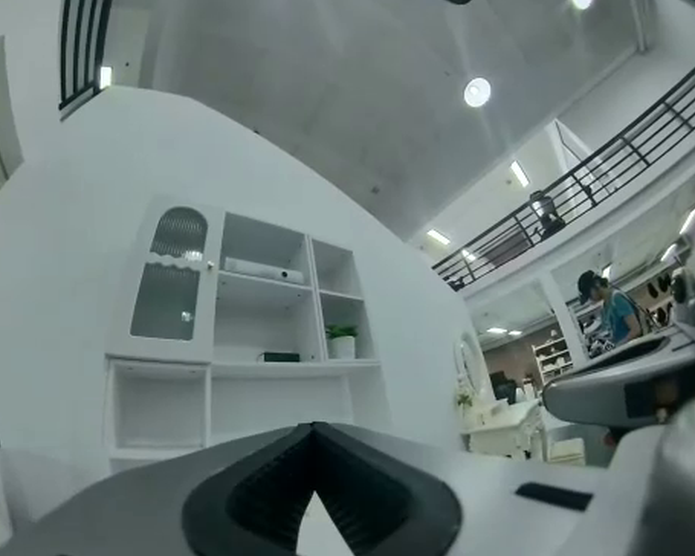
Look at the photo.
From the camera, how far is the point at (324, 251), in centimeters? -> 120.3 centimeters
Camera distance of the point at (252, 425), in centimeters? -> 71.3 centimeters
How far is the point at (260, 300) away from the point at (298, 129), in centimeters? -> 392.9 centimeters
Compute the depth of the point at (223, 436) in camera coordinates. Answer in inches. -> 24.7 inches
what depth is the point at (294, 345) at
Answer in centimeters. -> 98.1 centimeters
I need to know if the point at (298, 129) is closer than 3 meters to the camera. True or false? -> false
